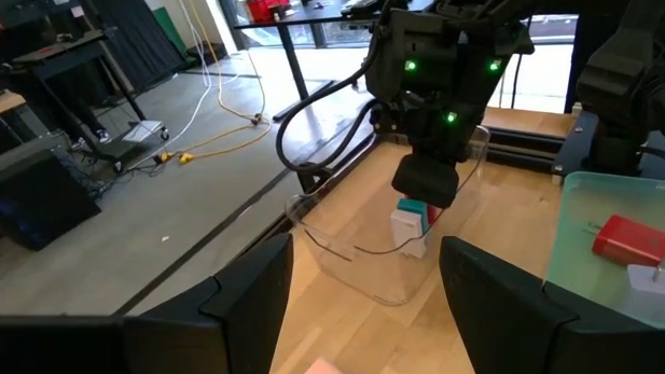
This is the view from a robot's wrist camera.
A string stretched from the spot at (x=113, y=7) to the spot at (x=356, y=290) would measure five hundred twenty-five centimetres.
Looking through the camera, the spot at (x=56, y=10) is about two hundred fifty-one centimetres away.
From the camera's viewpoint, the farther of the spot at (x=356, y=290) and the spot at (x=193, y=64) is the spot at (x=193, y=64).
Measured point to point, the spot at (x=193, y=64) and the spot at (x=85, y=28) are two hundred fifty-five centimetres apart.
From where the picture was taken, the spot at (x=18, y=205) is about two hundred nineteen centimetres away.
distance from the spot at (x=128, y=16) to the spot at (x=56, y=10) is roughly two hundred twenty-four centimetres
Looking at the spot at (x=85, y=28) and the spot at (x=113, y=7), the camera sits closer to the spot at (x=85, y=28).
The range from the camera to the spot at (x=128, y=16) is four hundred forty-six centimetres.
